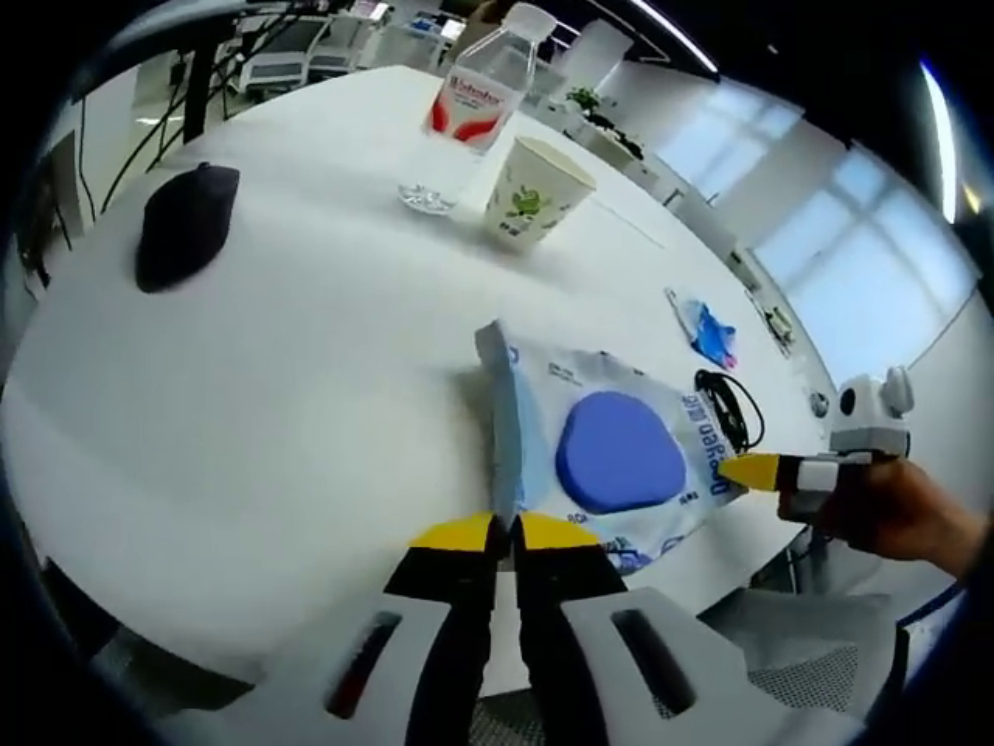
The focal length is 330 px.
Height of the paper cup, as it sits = 8.1 centimeters
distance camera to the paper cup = 20.3 centimeters
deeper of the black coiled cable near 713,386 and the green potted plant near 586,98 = the green potted plant
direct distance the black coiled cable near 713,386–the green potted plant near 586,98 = 378.6 centimeters
